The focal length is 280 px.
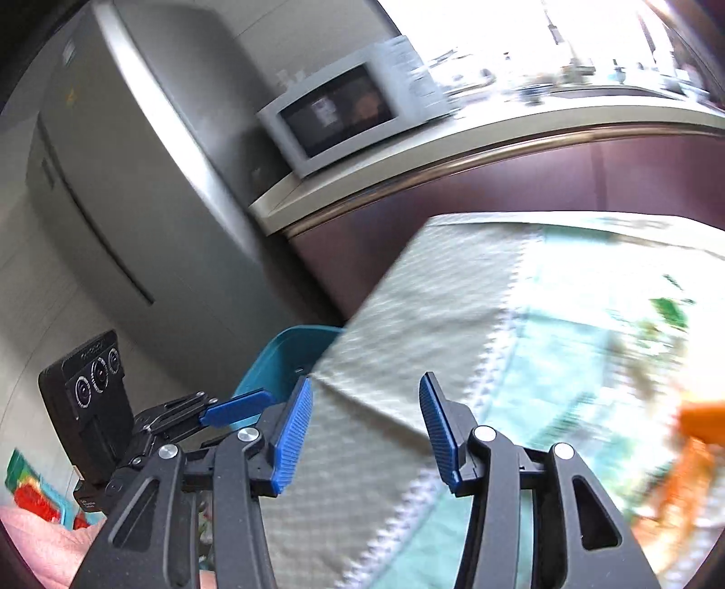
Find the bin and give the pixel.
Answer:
(290,357)

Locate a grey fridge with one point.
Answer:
(113,181)

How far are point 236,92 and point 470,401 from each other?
972mm

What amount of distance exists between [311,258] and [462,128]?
1.464 ft

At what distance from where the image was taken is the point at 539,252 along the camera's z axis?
0.766 feet

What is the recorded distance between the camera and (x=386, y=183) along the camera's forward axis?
498 mm

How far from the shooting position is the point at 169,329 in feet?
2.630

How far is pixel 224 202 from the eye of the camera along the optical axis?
51.5cm

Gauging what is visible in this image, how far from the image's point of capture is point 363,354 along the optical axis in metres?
0.256

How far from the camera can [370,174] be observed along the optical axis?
48.6 cm

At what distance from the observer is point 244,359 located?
2.753ft

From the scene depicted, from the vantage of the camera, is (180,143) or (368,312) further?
(180,143)

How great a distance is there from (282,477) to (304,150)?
30.32 inches

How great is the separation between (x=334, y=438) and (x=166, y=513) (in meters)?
0.174

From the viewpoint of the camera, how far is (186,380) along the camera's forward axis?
108.0 centimetres

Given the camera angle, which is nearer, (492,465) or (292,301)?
(492,465)

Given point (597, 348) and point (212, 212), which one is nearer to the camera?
point (597, 348)

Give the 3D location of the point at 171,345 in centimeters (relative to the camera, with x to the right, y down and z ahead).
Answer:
(-74.2, 11.9, 87.5)

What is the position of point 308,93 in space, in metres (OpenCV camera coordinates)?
(-0.141, -0.554, 0.525)
